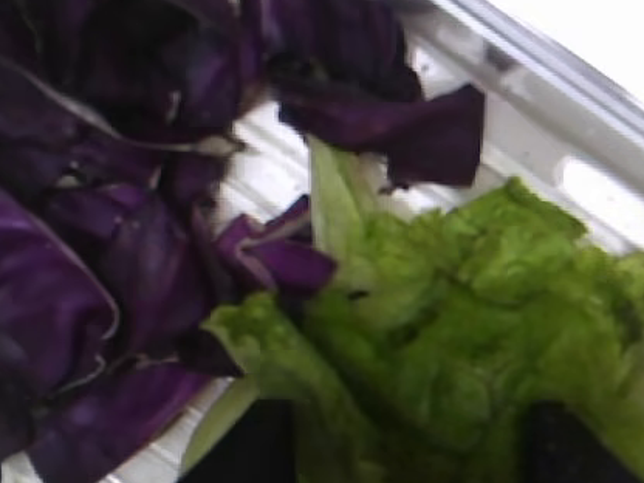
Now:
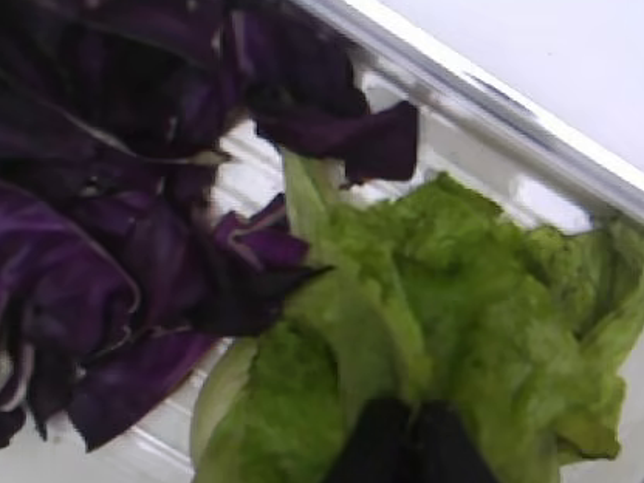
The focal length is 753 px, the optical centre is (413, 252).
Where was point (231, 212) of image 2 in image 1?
[242, 216]
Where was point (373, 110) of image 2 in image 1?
[428, 95]
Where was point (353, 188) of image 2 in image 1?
[397, 192]
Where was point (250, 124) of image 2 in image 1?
[272, 106]
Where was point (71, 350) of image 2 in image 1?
[33, 381]
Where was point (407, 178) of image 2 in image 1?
[466, 184]
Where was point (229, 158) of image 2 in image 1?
[244, 148]
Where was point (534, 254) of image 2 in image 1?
[624, 289]
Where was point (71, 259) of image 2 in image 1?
[36, 266]
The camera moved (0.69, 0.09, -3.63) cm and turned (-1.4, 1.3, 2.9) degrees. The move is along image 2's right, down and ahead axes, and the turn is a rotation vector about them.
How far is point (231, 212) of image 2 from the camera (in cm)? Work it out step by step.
Same point in image 1: (242, 216)
Lens distortion: small
With the camera's turn undone = (242, 216) rotated by (1.4, -1.3, -2.9) degrees = (222, 206)
Shift in x = 222 - 231 = -9 px, too small to triangulate
Depth by eye ~ 17.4 cm
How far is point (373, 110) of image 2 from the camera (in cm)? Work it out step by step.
Same point in image 1: (428, 95)
Lens distortion: small
With the camera's turn undone = (428, 95) rotated by (1.4, -1.3, -2.9) degrees = (402, 76)
Shift in y = 76 - 110 = -34 px
Pixels from centre = 76 - 252 = -176 px
Depth = (focal length * move down - pixels from centre * move ahead) / shift = (753 * 0.09 - (-176) * (-3.63)) / (-34) = (67.77 - 638.88) / (-34) = -571.11 / (-34) = 16.8 cm
